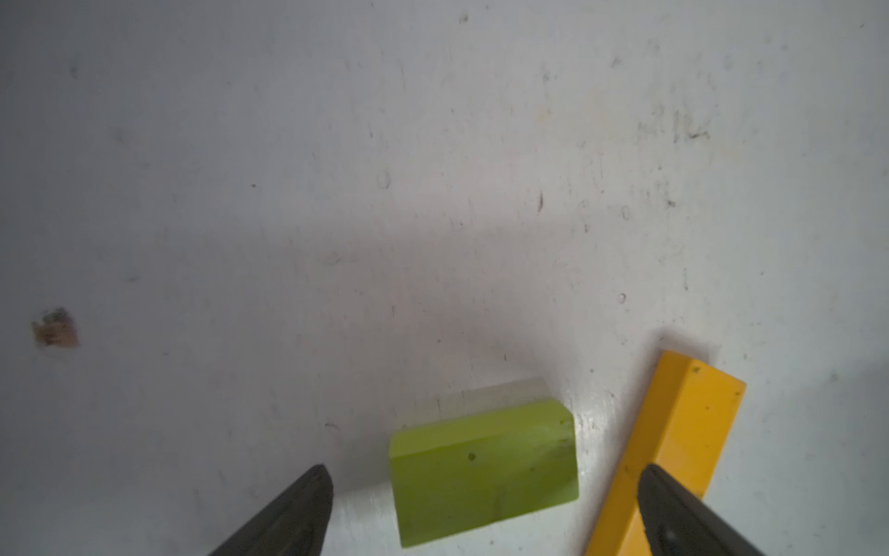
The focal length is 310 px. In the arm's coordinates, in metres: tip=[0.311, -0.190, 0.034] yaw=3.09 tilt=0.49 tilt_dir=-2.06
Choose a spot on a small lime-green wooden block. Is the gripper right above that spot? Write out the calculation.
Small lime-green wooden block: at (481, 462)
Spot straight below the gripper: (467, 467)
Gap right in the picture ≈ 0.004 m
Gap up in the picture ≈ 0.001 m
Picture right, in the arm's axes = (cos(yaw), sin(yaw)) = (cos(3.09), sin(3.09)) = (-0.999, 0.052)
Picture up, in the arm's axes = (-sin(yaw), cos(yaw)) = (-0.052, -0.999)
Move = gap right · picture right + gap up · picture up = 0.004 · (-0.999, 0.052) + 0.001 · (-0.052, -0.999) = (-0.004, -0.001) m
Target = tip + move = (0.311, -0.190) + (-0.004, -0.001) = (0.307, -0.191) m
Distance to move = √((-0.004)² + (-0.001)²) = 0.004 m
Lined up (within 0.02 m)? 0.004 < 0.02, so yes
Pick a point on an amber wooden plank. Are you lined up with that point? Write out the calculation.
Amber wooden plank: at (683, 432)
Spot straight below the gripper: (467, 467)
Gap right in the picture ≈ 0.082 m
Gap up in the picture ≈ 0.002 m
Picture right, in the arm's axes = (cos(yaw), sin(yaw)) = (cos(3.09), sin(3.09)) = (-0.999, 0.052)
Picture up, in the arm's axes = (-sin(yaw), cos(yaw)) = (-0.052, -0.999)
Move = gap right · picture right + gap up · picture up = 0.082 · (-0.999, 0.052) + 0.002 · (-0.052, -0.999) = (-0.082, 0.002) m
Target = tip + move = (0.311, -0.190) + (-0.082, 0.002) = (0.229, -0.188) m
Distance to move = √((-0.082)² + 0.002²) = 0.082 m
Lined up (within 0.02 m)? 0.082 ≥ 0.02, so no
